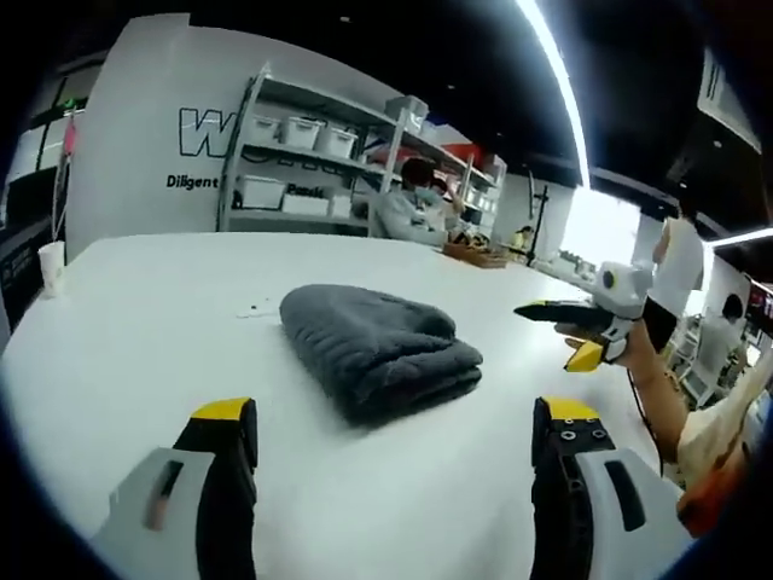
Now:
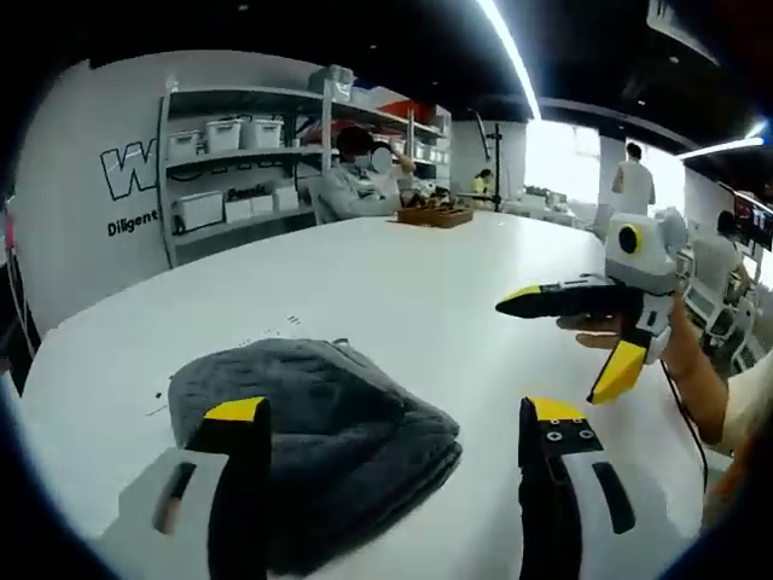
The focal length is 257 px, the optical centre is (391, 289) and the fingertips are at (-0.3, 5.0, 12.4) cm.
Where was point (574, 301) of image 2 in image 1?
[566, 314]
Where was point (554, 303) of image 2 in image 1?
[553, 314]
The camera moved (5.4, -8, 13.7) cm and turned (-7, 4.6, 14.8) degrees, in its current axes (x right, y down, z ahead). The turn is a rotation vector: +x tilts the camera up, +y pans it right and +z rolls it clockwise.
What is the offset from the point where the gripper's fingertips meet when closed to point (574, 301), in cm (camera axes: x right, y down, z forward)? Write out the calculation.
Same point in image 1: (566, 314)
Lens distortion: too large to triangulate
Estimated depth: about 19.2 cm
Right of the camera: about 16.8 cm
Down from the camera: about 1.1 cm
Offset = (right, down, depth) - fingertips = (16.8, 1.1, 19.2) - (-0.3, 5.0, 12.4) = (17.1, -3.9, 6.8) cm
Between the fingers? no
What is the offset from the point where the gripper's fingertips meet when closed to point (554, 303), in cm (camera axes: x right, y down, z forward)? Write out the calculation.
Same point in image 1: (553, 314)
Lens distortion: too large to triangulate
Estimated depth: about 20.5 cm
Right of the camera: about 15.3 cm
Down from the camera: about 1.3 cm
Offset = (right, down, depth) - fingertips = (15.3, 1.3, 20.5) - (-0.3, 5.0, 12.4) = (15.6, -3.7, 8.1) cm
Between the fingers? no
